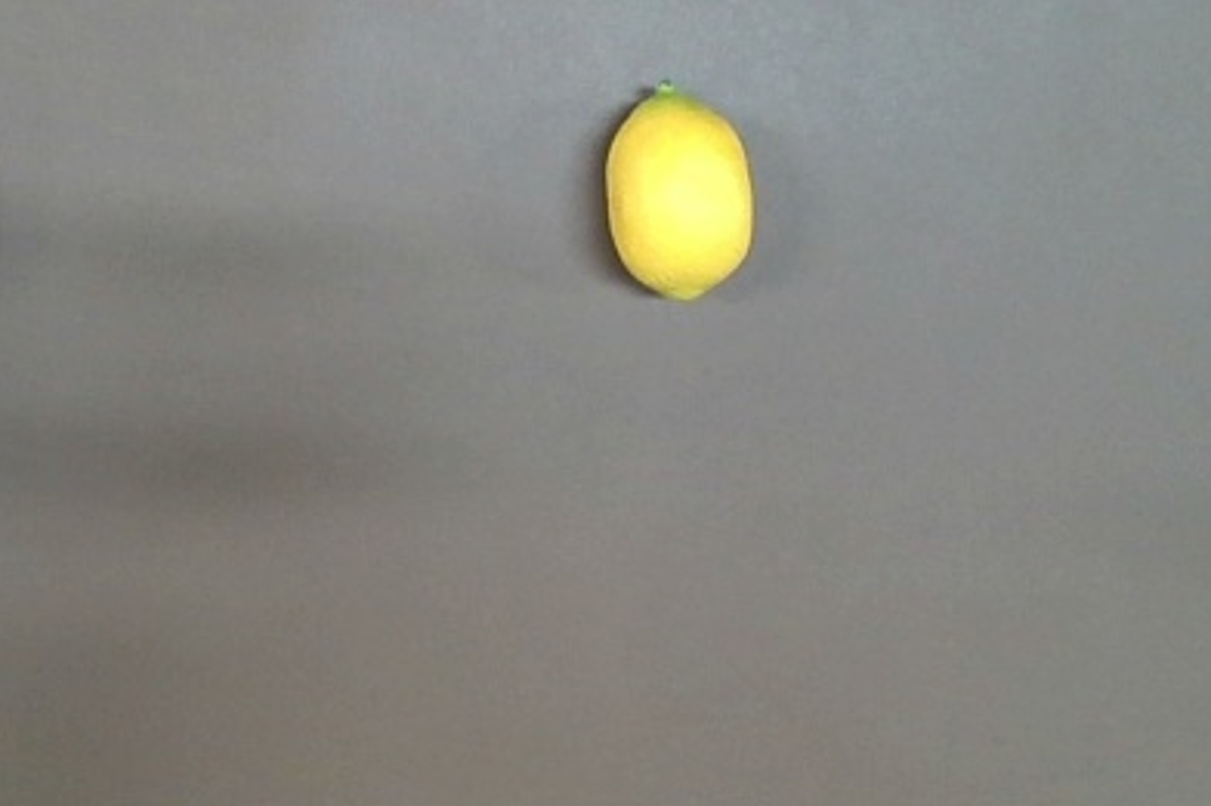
Prompt: Hey, how wide's the lemon?
Response: In reality, the lemon is 0.06 m wide.

Prompt: The length of the lemon is what?
Response: The physical length of the lemon comes to roughly 0.09 m.

Prompt: distance from camera to the lemon?
Response: The lemon lies at roughly 0.49 m from the camera.

